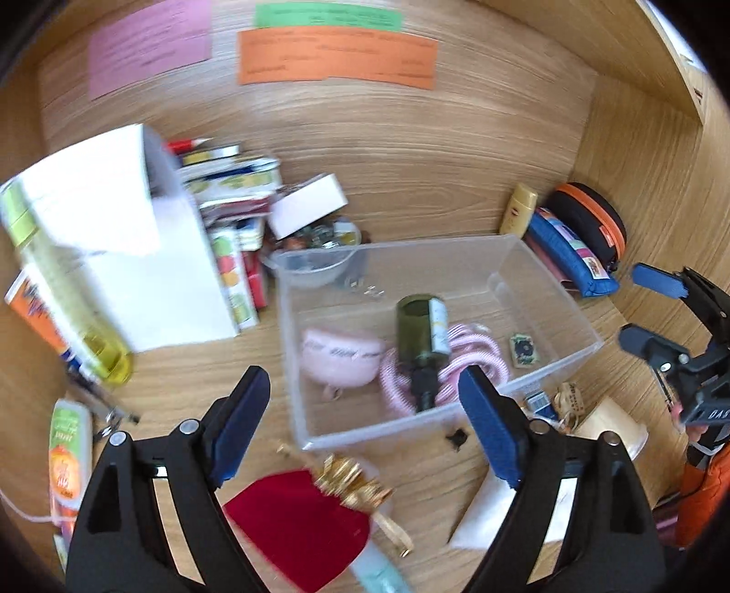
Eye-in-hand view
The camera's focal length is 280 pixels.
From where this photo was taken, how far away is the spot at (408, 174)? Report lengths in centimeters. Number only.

32.8

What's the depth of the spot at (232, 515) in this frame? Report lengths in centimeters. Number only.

11.4

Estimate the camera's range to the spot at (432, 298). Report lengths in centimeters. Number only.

21.3

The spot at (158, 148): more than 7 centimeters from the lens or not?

Yes.

